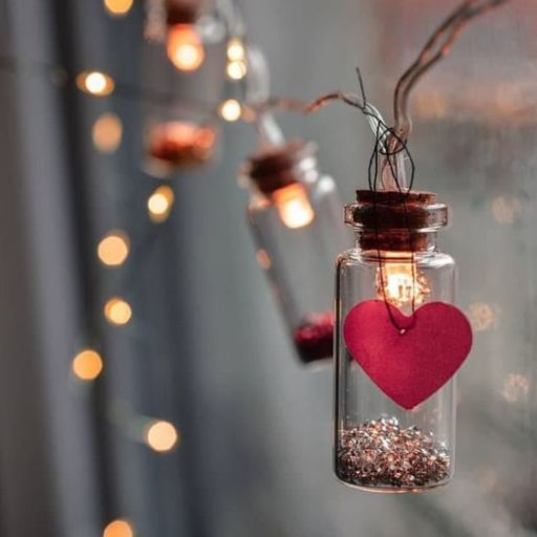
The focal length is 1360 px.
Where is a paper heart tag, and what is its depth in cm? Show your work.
Position in the image: (408, 349)
Edges: (344, 339), (467, 356)
Apparent size = √((467 − 344)² + (356 − 339)²) = 124 px
True size ≈ 2.2 cm
Depth = focal length × true size / apparent size = 1360 × 2.2 / 124 = 24.1 cm
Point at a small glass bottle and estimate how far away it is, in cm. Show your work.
Position in the image: (404, 285)
Edges: (391, 191), (391, 491)
Apparent size = 491 − 191 = 300 px
True size ≈ 5.4 cm
Depth = focal length × true size / apparent size = 1360 × 5.4 / 300 = 24.5 cm
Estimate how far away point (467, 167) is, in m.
0.309
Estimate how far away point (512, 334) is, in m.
0.296
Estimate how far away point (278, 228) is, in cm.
32.1
